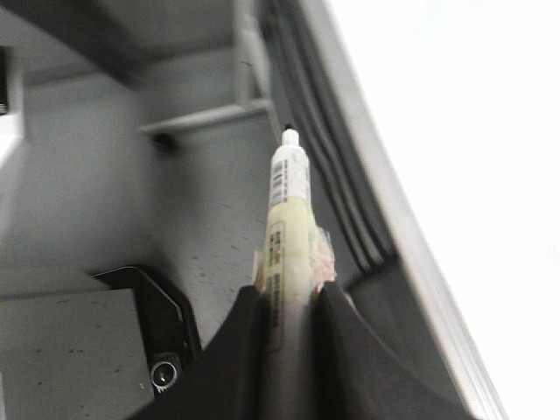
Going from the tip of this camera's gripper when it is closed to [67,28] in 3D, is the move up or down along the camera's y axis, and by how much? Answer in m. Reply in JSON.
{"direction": "up", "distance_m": 0.075}

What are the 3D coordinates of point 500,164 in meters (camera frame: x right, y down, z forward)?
(0.126, -0.021, 0.250)

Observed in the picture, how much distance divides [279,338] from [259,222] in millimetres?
1071

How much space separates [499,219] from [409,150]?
0.237ft

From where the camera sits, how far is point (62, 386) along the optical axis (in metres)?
0.591

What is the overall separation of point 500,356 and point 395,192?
0.116m

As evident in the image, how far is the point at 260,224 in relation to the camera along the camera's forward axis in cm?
116.6

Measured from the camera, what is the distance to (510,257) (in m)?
0.246

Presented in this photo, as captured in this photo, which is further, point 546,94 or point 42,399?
point 42,399

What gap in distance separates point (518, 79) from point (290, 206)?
18.5cm

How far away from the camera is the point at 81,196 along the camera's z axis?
3.809ft

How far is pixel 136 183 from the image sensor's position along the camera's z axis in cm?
118.6

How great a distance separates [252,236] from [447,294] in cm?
90.3

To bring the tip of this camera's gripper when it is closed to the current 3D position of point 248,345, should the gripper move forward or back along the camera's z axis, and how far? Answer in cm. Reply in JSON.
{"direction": "back", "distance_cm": 3.3}

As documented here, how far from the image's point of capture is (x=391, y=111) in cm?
29.9

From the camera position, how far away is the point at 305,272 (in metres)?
0.115

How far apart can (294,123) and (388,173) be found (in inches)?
12.68

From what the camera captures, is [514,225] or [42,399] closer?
[514,225]

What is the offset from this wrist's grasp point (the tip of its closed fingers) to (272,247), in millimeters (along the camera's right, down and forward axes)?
(-4, -18, 8)

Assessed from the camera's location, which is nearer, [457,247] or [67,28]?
[67,28]

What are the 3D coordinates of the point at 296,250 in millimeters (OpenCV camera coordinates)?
(4, 14, 120)

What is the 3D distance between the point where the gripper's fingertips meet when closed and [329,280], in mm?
16

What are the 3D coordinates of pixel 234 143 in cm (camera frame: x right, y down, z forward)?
(-14.4, -16.9, 124.6)

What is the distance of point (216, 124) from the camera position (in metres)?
1.246

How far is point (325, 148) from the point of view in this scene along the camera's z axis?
49.8cm

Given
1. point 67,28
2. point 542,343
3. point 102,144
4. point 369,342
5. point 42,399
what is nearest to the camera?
point 369,342

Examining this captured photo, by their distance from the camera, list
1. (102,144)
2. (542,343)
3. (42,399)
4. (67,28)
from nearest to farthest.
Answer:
(67,28)
(542,343)
(42,399)
(102,144)
